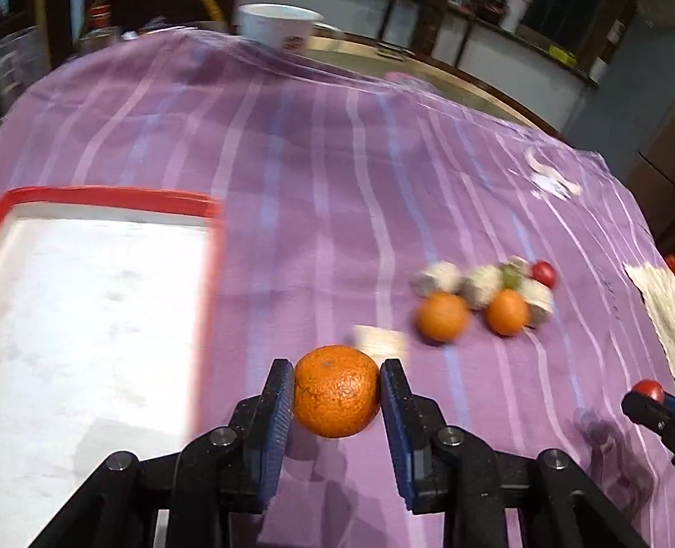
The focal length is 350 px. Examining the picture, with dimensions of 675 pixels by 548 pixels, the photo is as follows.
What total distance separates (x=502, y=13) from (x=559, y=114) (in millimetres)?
646

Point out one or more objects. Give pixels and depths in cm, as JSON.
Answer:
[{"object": "small green fruit", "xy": [510, 276], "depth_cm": 26.3}, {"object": "purple striped cloth", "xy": [315, 191], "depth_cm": 29.2}]

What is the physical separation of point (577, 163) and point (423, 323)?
0.50 m

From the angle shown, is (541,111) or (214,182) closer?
(214,182)

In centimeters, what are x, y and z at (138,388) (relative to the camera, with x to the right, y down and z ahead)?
(-11.3, 6.4, 16.8)

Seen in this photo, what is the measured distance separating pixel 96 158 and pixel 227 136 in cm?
12.6

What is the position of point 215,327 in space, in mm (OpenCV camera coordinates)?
(-74, 32, 202)

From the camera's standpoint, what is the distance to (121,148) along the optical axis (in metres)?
0.25

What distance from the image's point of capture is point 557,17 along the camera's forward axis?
1.21 m

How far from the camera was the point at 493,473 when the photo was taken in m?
0.06

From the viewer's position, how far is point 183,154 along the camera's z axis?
0.27 meters

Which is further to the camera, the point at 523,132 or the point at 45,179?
the point at 523,132

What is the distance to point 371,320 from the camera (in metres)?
0.23

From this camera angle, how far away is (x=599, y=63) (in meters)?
1.17

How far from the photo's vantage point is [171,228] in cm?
23.8

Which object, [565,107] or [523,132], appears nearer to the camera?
[523,132]

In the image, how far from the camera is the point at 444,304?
0.22 metres

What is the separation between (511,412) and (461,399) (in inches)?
1.69
